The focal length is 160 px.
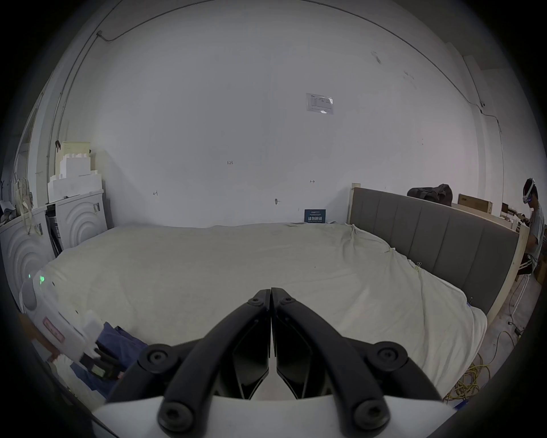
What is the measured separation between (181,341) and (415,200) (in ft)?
3.27

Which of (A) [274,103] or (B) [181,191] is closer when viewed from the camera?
(A) [274,103]

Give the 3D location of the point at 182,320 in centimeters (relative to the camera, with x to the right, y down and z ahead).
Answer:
(-24.3, 27.0, 33.4)

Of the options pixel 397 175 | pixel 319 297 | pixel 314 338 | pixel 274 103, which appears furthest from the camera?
pixel 397 175

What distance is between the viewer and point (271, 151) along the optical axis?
1106mm

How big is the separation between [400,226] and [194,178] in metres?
1.34

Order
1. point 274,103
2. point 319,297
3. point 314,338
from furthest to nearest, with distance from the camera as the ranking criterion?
point 274,103 > point 319,297 > point 314,338

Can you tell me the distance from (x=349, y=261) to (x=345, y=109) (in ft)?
3.94

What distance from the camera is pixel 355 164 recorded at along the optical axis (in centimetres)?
118.8

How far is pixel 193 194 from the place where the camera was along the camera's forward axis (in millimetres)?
1122

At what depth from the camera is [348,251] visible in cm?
72.6

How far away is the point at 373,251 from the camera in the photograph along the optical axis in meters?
0.70

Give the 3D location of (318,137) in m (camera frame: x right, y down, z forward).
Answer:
(0.338, -0.628, 1.107)

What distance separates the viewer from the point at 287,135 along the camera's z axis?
108.6 cm

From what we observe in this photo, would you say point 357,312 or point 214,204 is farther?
point 214,204

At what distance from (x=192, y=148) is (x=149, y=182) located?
0.47 meters

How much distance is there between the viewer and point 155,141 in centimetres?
97.1

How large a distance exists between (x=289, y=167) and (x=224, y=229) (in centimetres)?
64.4

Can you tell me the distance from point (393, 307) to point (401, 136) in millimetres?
1628

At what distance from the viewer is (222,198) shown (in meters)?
1.15

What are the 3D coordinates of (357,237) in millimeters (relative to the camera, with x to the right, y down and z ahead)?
(493, 103, 868)

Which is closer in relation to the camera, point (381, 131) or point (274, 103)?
point (274, 103)

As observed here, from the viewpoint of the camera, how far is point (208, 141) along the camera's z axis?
3.396 ft
